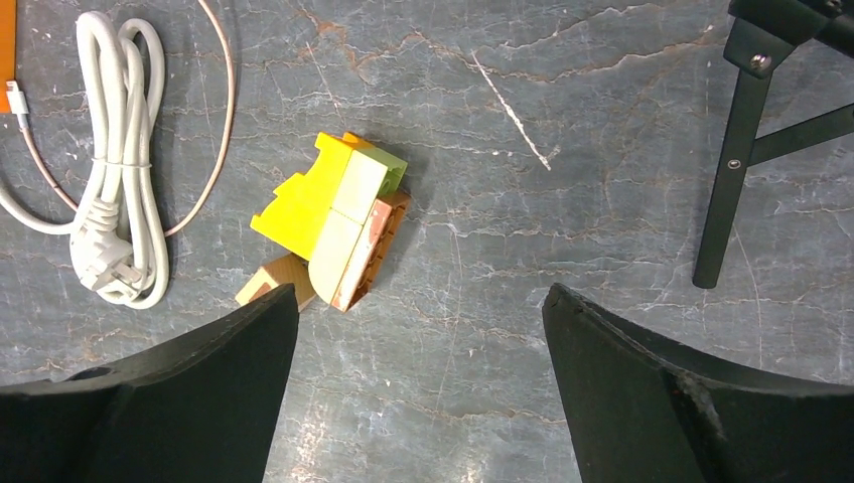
- my fingertips and the white power strip, less than 0.1 m apart? Reply YES or NO.
= NO
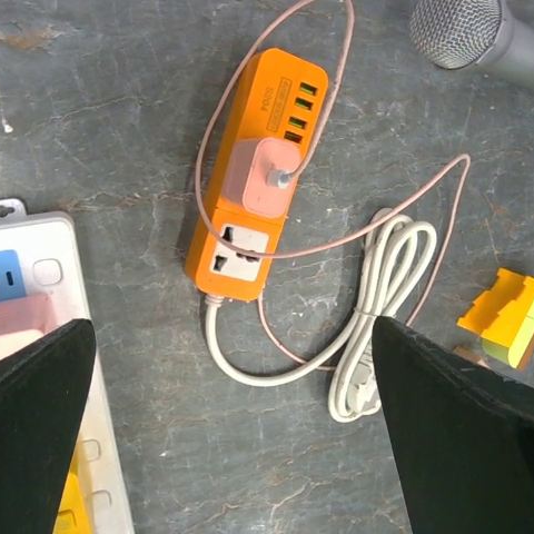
- my fingertips and the short orange plastic power strip at (284, 82), less than 0.4 m apart? Reply YES or NO.
= YES
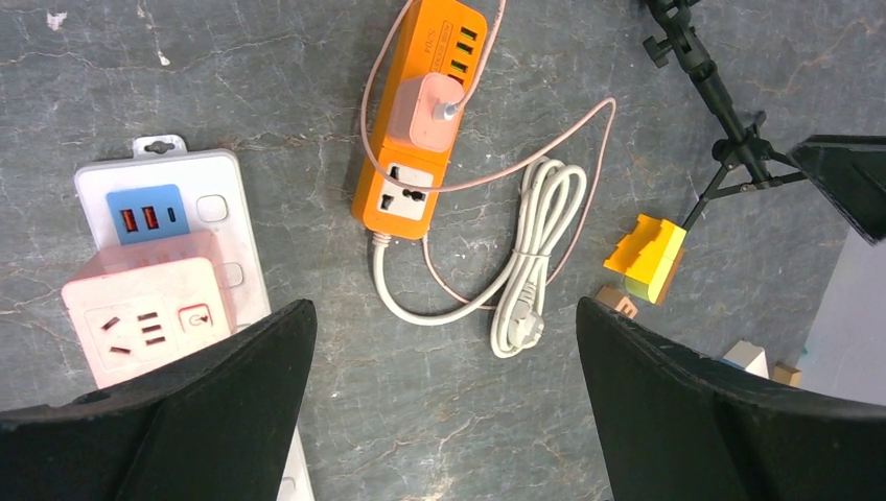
- my fingertips and the orange USB hub, less than 0.53 m apart? Reply YES or NO.
= YES
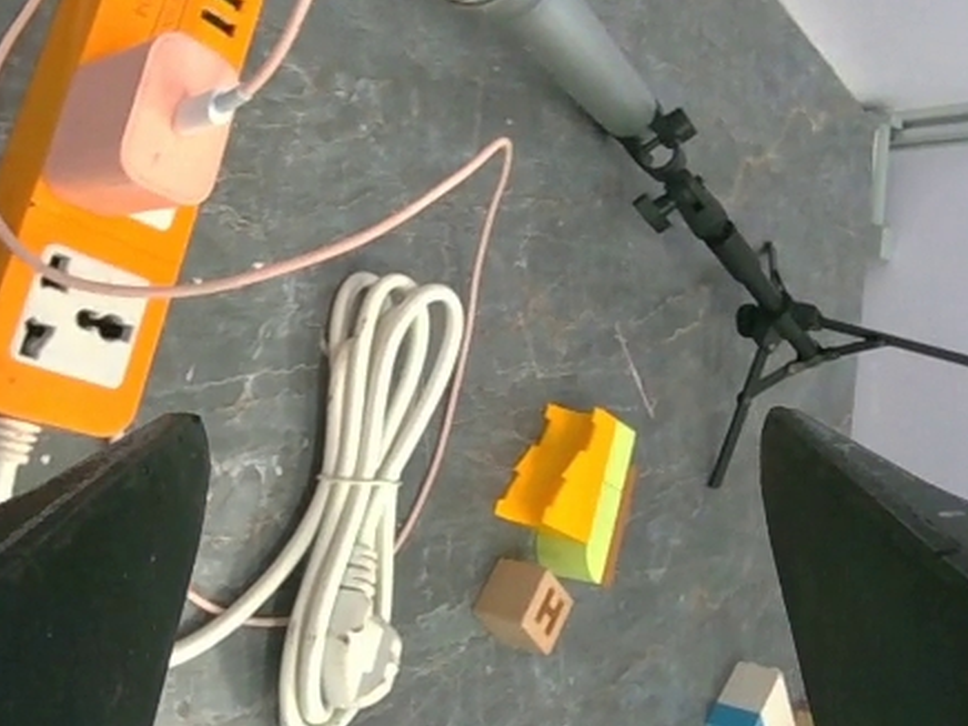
- my fingertips and the orange USB hub, less than 0.072 m apart? Reply YES or NO.
= NO
